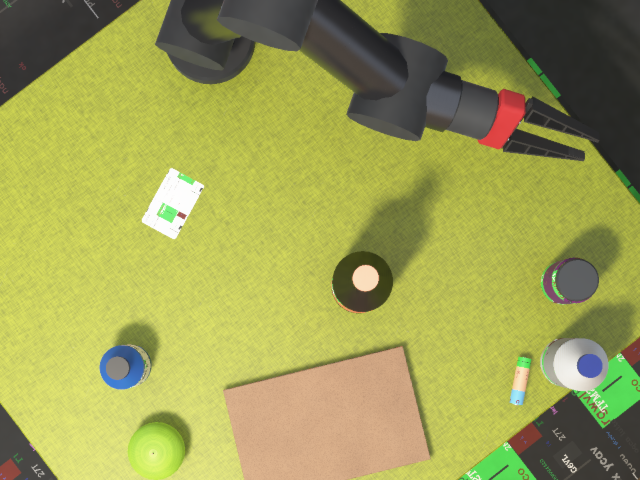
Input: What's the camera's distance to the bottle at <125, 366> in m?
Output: Somewhere near 1.73m.
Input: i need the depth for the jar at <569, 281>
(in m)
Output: It's roughly 1.74m from the lens.
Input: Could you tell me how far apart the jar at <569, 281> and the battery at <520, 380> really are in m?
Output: About 0.17m.
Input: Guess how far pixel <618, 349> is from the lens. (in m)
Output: 1.85m, roughly.
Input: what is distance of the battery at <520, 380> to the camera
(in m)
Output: Roughly 1.83m from the viewpoint.
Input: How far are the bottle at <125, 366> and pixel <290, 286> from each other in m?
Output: roughly 0.27m
